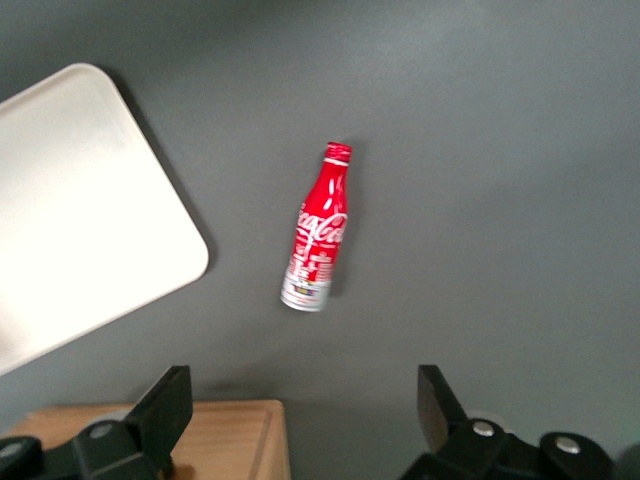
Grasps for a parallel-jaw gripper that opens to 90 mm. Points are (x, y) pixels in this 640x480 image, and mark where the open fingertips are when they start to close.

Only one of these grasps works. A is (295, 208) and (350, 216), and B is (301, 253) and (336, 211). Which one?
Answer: A

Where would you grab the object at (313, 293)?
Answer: [[289, 218], [351, 233]]

